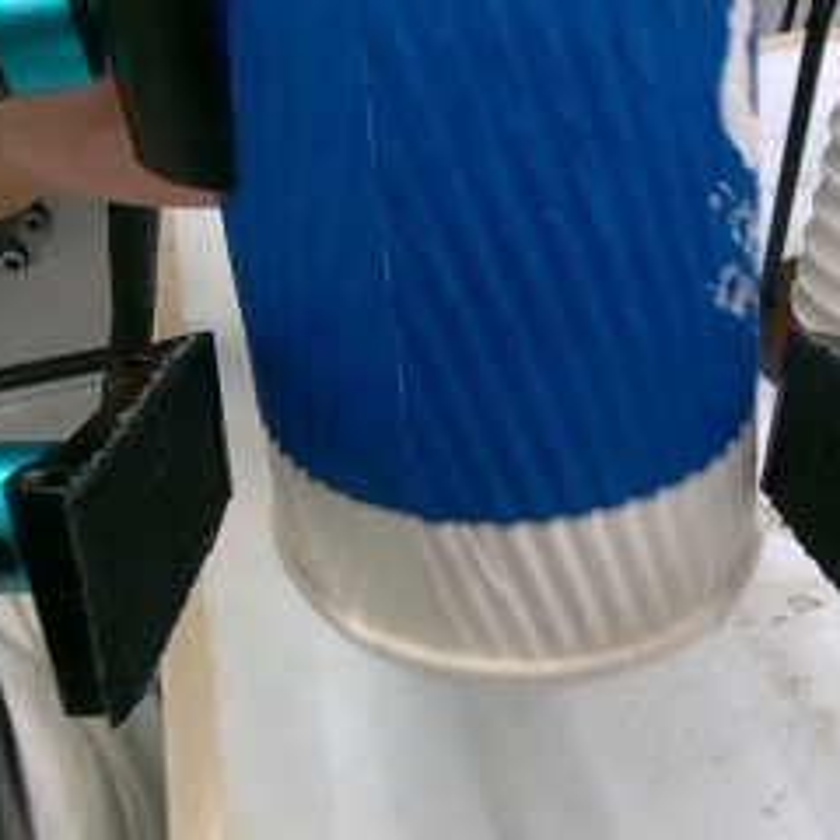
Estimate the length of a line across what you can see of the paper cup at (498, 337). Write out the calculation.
True size ≈ 5.0 cm
Endpoints: (250, 337), (754, 337)
Apparent size = 754 - 250 = 504 px
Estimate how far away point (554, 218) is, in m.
0.060
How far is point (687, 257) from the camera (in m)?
0.065
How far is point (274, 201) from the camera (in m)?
0.067
